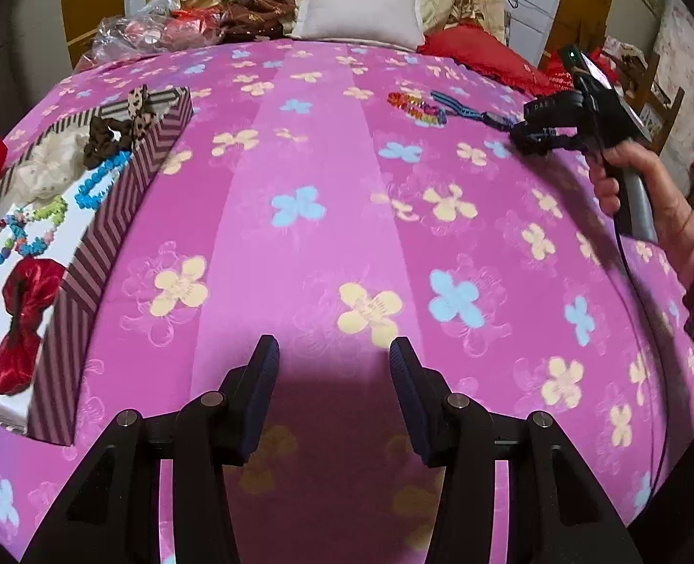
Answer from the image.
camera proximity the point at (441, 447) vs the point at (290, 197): point at (441, 447)
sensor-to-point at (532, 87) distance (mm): 531
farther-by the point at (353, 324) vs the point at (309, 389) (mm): 21
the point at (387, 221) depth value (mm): 196
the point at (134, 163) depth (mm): 157
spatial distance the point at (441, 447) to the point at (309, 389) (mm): 77
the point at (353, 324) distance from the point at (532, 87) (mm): 809
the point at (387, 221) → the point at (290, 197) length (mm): 69
